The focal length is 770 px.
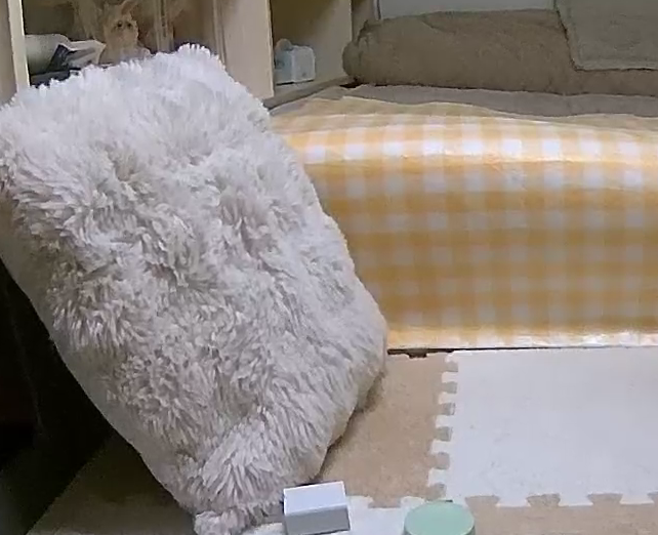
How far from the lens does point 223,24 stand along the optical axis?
1.173m

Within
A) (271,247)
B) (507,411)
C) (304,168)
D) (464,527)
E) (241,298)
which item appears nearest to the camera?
(464,527)

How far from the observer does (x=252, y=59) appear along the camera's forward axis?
3.923 ft

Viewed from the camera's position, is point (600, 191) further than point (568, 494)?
Yes

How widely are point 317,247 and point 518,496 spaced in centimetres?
27.6

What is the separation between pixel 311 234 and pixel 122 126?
210mm

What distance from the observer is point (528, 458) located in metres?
0.594

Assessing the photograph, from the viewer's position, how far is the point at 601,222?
73.1cm

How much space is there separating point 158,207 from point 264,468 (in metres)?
0.206

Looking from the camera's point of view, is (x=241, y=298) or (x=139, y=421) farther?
(x=241, y=298)

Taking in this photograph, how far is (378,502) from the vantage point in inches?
22.04

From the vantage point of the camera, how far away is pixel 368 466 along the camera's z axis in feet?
2.011

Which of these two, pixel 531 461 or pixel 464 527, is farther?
pixel 531 461

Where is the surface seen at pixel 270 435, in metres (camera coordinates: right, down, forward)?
(-0.045, 0.123, 0.561)

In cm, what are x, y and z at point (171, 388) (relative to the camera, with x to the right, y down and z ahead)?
(-10.9, 7.9, 51.5)

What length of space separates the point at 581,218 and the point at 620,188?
51mm

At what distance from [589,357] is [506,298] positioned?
0.356 feet

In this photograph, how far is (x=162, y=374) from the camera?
0.513m

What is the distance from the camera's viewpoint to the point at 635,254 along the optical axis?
2.425ft

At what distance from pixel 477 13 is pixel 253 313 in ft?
5.310

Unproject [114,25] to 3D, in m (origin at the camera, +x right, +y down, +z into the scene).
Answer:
(-0.278, -0.315, 0.916)

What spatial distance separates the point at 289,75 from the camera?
1.642 meters

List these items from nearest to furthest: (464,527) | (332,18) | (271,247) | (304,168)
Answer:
(464,527) < (271,247) < (304,168) < (332,18)
